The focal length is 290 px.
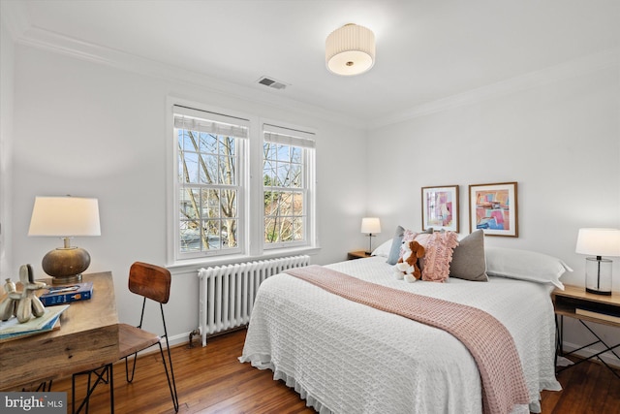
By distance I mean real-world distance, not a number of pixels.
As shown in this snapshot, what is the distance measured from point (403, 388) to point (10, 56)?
3.13 meters

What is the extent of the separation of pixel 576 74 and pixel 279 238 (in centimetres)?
334

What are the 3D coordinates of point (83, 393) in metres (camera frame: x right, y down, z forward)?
(-1.60, 1.31, 2.02)

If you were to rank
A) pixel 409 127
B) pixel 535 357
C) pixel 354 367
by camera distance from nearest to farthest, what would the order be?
pixel 354 367
pixel 535 357
pixel 409 127

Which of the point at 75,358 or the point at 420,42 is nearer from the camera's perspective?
the point at 75,358

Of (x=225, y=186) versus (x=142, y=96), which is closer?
(x=142, y=96)

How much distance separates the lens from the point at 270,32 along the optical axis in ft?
6.91

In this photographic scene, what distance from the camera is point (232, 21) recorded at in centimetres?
199

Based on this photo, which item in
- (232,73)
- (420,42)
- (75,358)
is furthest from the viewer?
(232,73)

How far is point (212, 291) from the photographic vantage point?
9.12ft

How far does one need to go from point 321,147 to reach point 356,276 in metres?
1.94

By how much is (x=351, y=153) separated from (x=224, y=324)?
9.06ft

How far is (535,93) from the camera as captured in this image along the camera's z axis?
278 centimetres

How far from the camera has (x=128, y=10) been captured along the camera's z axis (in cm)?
188

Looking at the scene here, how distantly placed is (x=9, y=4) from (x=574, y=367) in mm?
4795

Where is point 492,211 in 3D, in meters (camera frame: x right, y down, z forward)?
(1.93, 0.05, 3.03)

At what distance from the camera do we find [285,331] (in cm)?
204

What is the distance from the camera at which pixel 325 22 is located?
77.7 inches

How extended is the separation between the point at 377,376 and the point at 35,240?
2532 millimetres

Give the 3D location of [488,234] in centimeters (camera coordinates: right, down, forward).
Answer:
(190, 29, 305)

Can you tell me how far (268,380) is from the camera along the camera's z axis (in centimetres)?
217

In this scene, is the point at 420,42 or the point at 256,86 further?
the point at 256,86

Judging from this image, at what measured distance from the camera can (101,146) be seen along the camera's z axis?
2369 mm
